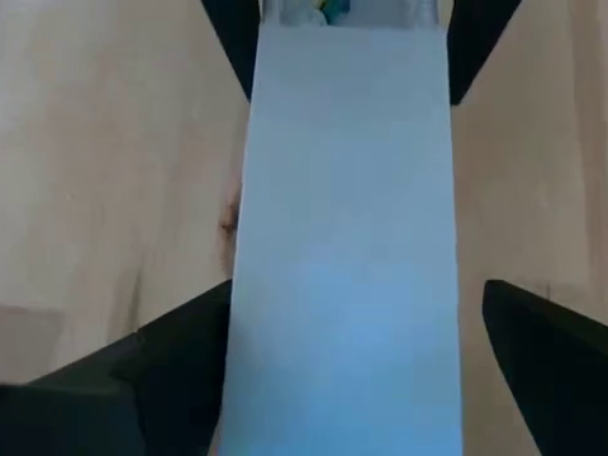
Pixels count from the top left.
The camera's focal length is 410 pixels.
Q: what is distance of the surface at [370, 329] to the camera
Answer in centimetres. Roughly is fine. Just the number.
A: 8
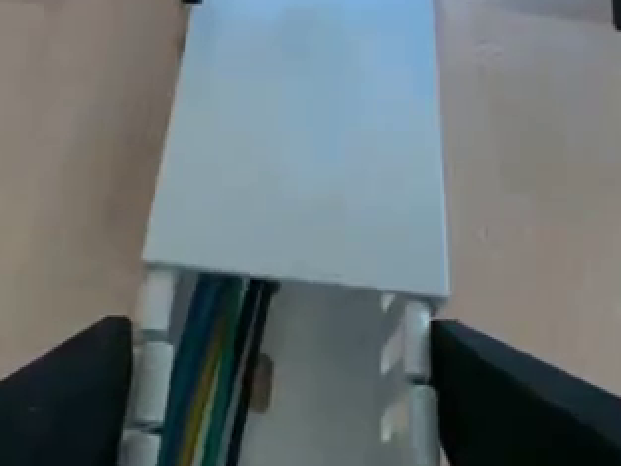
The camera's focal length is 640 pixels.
Q: what is distance of the surface at [314, 349] to the camera
Answer in centimetres. Roughly is fine. Just the number.
A: 15
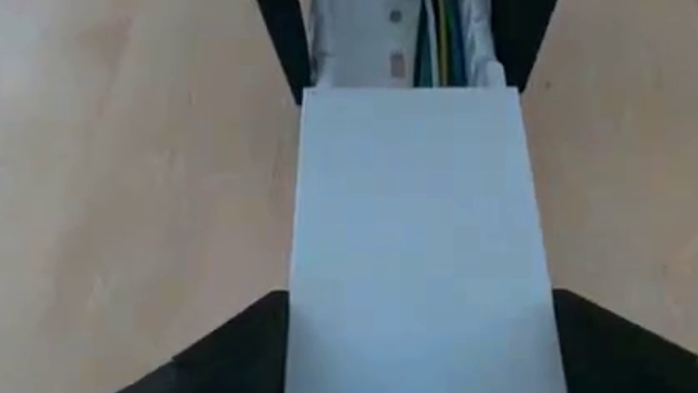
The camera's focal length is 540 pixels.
Q: what is distance of the surface at [487, 24] to the camera
Answer in centimetres. Roughly is fine. Just the number.
A: 13
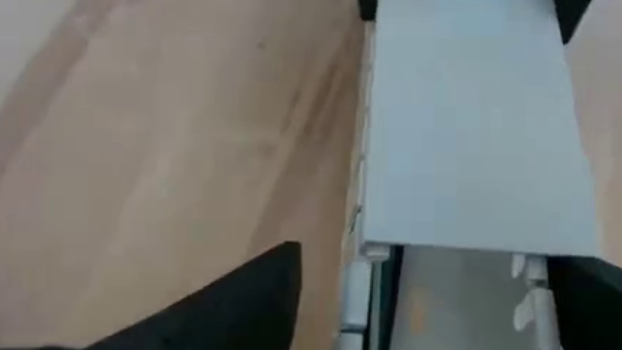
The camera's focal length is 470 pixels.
Q: what is distance of the surface at [117, 35] to the camera
Answer in centimetres. Roughly is fine. Just the number.
A: 20
